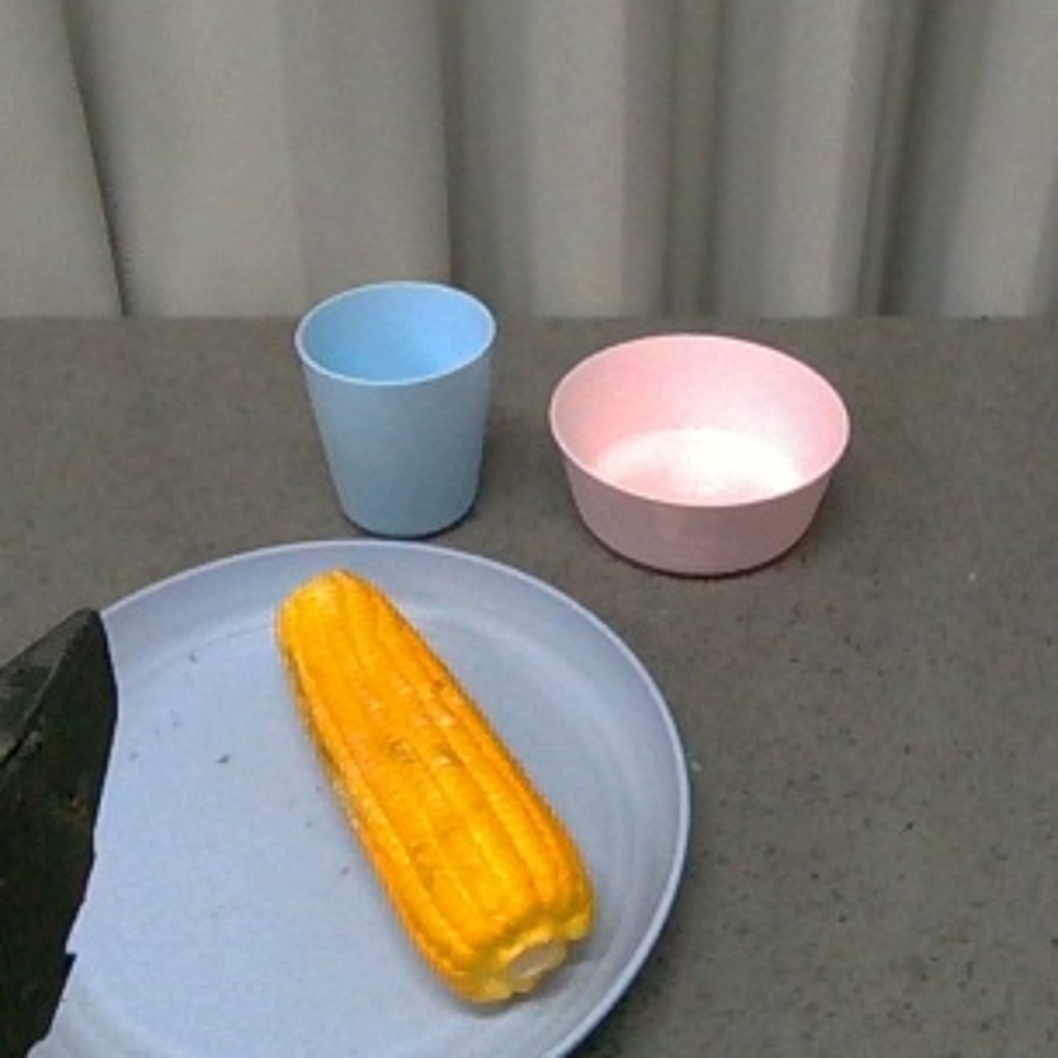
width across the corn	48 mm
